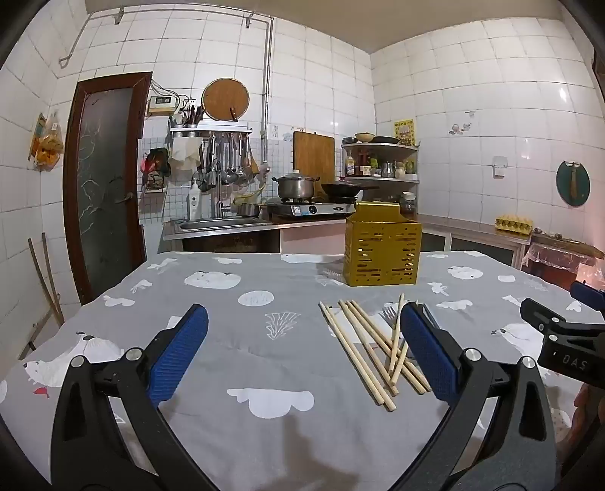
What depth would a depth sensor at the camera report for pixel <393, 62>? Measure in metres. Digits only.

1.89

Would you say pixel <199, 237> or pixel <298, 223> is farther from the camera?

pixel <298, 223>

Judging from the image, how far is pixel <215, 233> from pixel <211, 189>? Measure in metres. Digits only.

0.60

I'd like the distance from the camera to pixel <378, 110>. Measure in metres. Digits only.

2.26

Say which is more distant from the camera: pixel <211, 189> or pixel <215, 233>.

pixel <211, 189>

What's the distance from my viewpoint to pixel <385, 371>? Measure in metres. Digits only.

0.21

